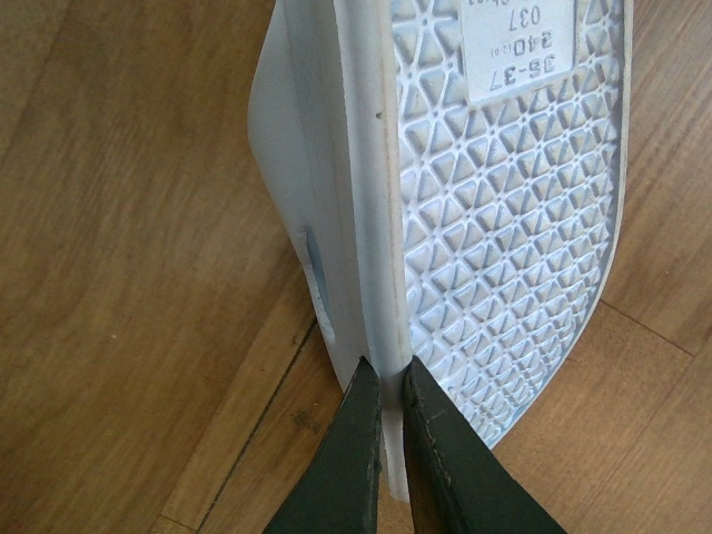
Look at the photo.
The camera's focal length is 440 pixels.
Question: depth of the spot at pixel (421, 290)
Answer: Roughly 11.7 centimetres.

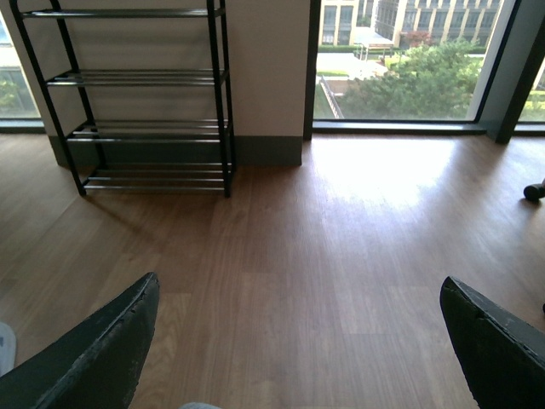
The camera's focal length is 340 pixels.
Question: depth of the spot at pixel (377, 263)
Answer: Roughly 82.3 centimetres.

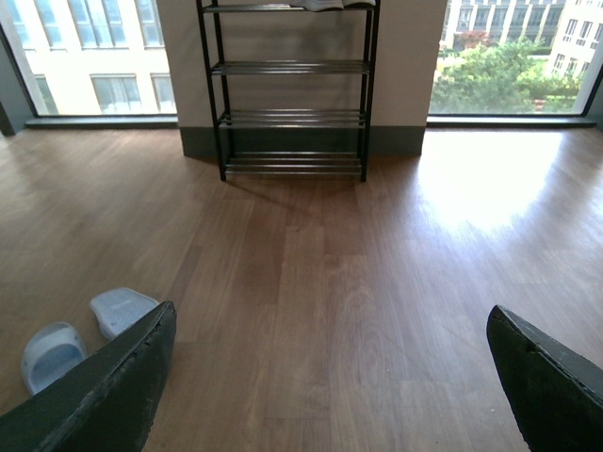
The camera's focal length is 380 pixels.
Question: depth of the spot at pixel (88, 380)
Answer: Roughly 6.8 centimetres.

